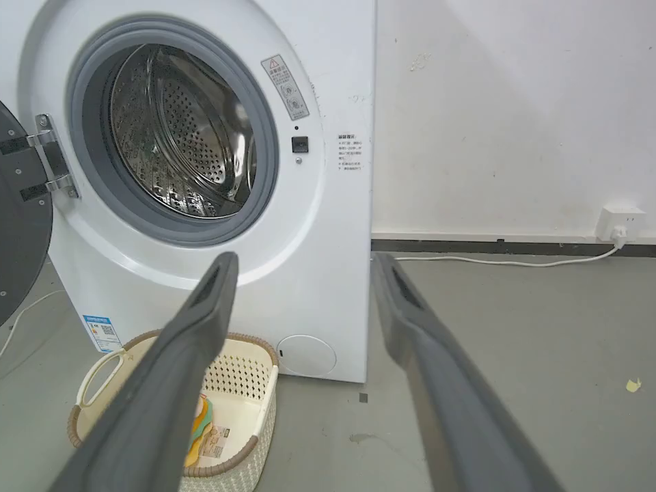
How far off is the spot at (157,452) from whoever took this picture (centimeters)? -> Depth: 5.6 cm.
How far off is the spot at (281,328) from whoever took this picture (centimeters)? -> Depth: 60.3 cm.
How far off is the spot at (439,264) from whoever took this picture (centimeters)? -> Depth: 105.4 cm.
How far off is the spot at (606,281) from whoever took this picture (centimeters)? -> Depth: 94.1 cm.
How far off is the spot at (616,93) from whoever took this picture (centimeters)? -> Depth: 83.2 cm.
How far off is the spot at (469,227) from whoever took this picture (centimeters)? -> Depth: 104.8 cm.
